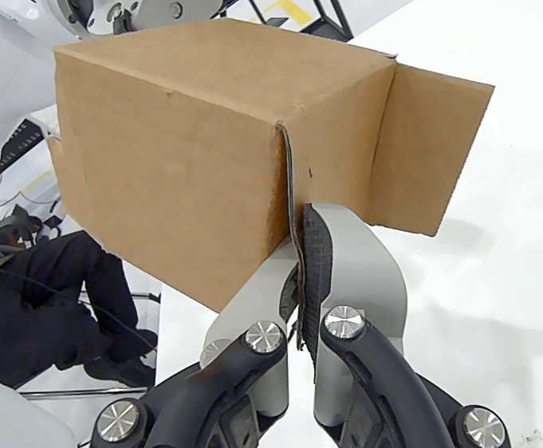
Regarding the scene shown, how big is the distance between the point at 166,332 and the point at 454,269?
11.79 inches

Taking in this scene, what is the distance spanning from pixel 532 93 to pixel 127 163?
0.37 meters

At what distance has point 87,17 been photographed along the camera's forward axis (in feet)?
0.82

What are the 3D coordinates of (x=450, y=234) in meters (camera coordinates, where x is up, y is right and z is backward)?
(-0.008, 0.143, -0.296)

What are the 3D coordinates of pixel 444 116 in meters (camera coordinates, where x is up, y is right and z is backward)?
(0.040, 0.063, -0.135)

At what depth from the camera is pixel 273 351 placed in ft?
0.26

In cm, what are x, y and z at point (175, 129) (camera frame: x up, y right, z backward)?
(2.5, -2.6, -10.3)

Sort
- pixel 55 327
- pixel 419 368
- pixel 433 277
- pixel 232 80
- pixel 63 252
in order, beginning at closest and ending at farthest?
pixel 232 80
pixel 419 368
pixel 433 277
pixel 55 327
pixel 63 252

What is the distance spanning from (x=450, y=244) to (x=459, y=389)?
11.2cm

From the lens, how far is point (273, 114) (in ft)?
0.29

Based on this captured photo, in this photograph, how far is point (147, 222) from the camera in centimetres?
12.5

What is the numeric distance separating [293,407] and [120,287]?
3.016 ft

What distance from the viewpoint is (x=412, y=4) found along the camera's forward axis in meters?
0.56

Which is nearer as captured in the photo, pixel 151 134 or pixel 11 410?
pixel 151 134

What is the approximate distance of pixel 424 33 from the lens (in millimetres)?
493

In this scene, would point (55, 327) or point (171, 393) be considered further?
point (55, 327)

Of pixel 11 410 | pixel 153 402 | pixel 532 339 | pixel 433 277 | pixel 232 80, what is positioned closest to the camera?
pixel 153 402

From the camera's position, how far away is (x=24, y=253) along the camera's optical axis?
1.10 meters

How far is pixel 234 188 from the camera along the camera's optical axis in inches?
4.07

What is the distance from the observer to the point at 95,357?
969 mm

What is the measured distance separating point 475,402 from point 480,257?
0.10 metres

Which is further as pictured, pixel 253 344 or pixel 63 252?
pixel 63 252

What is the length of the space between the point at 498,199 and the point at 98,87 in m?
0.29
